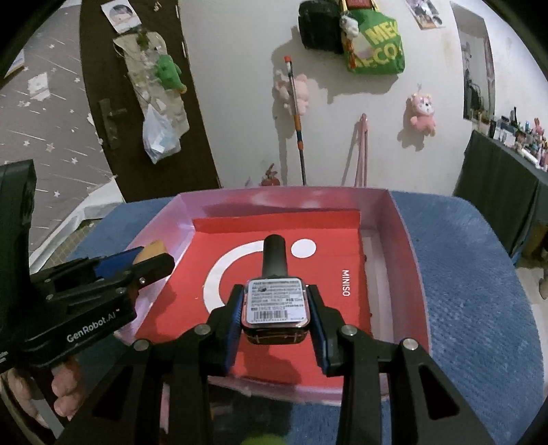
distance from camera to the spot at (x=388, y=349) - 6.6 cm.
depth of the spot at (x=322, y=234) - 28.0 cm.
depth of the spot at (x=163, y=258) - 15.2 cm.
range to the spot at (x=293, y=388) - 14.4 cm.
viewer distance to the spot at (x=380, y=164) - 116.6 cm.
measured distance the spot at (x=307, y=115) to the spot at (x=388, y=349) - 130.0 cm.
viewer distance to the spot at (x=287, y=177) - 143.5 cm.
